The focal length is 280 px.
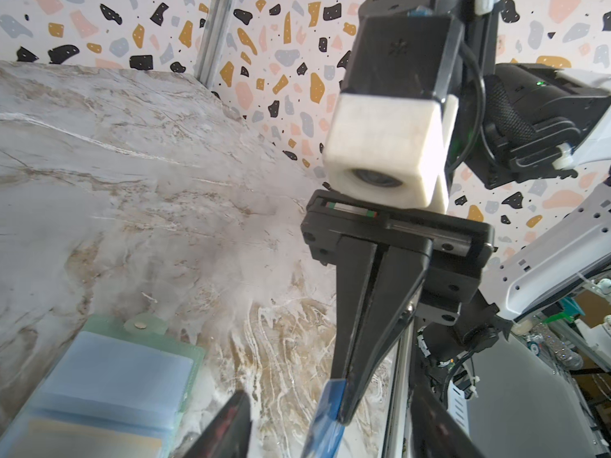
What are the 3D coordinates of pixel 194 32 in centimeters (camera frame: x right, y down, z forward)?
(-25.2, -42.7, 70.8)

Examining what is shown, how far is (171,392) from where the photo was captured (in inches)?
9.86

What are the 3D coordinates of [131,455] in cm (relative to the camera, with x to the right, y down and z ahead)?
(-12.8, 15.8, 20.9)

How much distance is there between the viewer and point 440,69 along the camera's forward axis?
7.5 cm

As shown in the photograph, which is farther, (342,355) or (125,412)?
(125,412)

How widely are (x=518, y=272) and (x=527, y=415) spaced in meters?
0.35

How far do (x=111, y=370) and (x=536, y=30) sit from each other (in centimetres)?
81.8

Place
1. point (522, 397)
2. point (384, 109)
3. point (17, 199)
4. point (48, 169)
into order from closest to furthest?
point (384, 109), point (17, 199), point (48, 169), point (522, 397)

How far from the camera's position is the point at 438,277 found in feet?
0.49

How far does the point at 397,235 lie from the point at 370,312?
0.04 m

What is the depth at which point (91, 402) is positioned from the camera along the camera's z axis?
221 mm

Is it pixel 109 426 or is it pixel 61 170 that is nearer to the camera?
pixel 109 426

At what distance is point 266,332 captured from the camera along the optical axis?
1.128ft

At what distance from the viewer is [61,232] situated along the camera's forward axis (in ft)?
1.03

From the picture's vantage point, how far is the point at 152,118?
536 mm

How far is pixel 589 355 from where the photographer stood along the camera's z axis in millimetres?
950

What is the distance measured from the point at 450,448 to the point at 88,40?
723 millimetres
